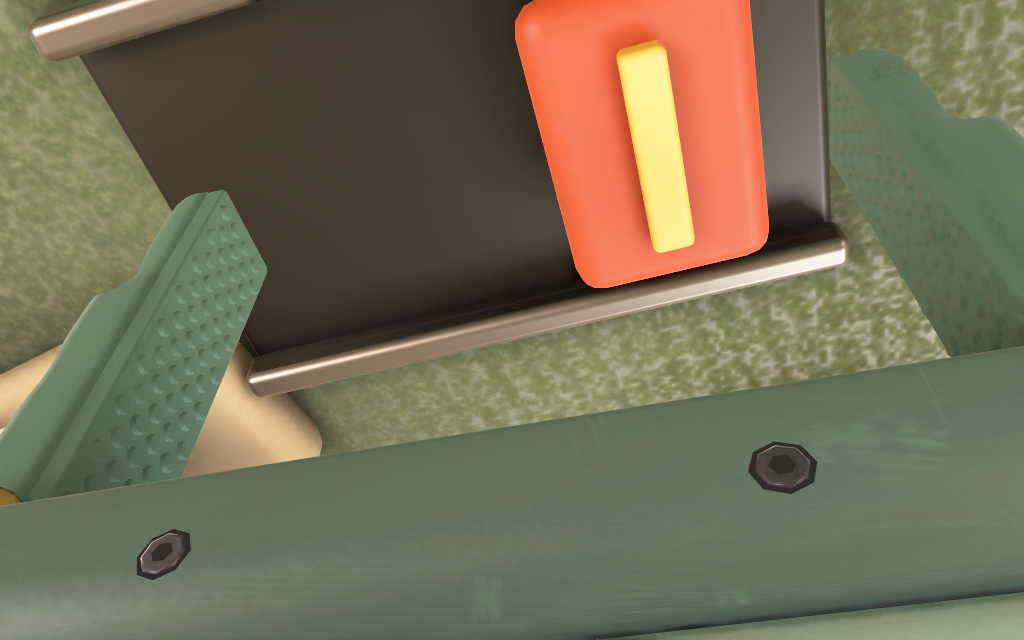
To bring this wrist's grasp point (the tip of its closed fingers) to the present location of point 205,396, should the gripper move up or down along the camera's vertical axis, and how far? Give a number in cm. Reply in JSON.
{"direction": "down", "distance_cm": 4.0}

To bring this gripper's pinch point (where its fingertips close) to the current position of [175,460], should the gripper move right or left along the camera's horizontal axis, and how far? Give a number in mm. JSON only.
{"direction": "left", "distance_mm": 53}

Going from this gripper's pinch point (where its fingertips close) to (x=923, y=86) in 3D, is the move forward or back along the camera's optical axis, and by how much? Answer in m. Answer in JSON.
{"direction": "back", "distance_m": 0.030}

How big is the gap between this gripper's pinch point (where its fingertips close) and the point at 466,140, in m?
0.112

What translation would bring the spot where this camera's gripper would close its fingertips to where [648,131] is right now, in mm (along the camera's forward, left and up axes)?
(60, -34, 22)

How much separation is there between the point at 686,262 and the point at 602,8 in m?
0.080

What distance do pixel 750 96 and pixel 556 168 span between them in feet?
0.180

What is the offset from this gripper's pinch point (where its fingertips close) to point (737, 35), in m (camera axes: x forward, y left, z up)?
(0.052, -0.055, 0.044)

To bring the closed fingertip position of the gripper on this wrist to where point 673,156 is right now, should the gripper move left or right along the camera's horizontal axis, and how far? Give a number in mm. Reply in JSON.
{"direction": "right", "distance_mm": 41}

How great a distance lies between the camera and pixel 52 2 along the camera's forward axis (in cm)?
23.0

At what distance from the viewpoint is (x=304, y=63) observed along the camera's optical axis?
24.1 cm

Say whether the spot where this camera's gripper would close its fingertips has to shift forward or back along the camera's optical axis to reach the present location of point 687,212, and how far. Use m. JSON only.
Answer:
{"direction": "forward", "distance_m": 0.075}

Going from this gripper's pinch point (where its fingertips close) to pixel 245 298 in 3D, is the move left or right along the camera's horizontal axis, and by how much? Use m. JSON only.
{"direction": "left", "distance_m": 0.052}

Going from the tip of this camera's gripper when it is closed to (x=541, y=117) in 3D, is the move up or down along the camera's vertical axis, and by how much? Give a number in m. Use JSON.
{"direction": "up", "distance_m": 0.027}

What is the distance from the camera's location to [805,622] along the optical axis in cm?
5.1

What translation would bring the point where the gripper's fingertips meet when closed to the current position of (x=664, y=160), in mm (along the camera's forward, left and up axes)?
(65, -39, 15)

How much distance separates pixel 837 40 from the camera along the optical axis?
24.3cm

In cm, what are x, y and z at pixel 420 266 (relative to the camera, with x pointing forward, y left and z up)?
(28.5, 3.3, 1.9)

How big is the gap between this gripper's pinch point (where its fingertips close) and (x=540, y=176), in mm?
117

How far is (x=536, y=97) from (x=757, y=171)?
66 millimetres
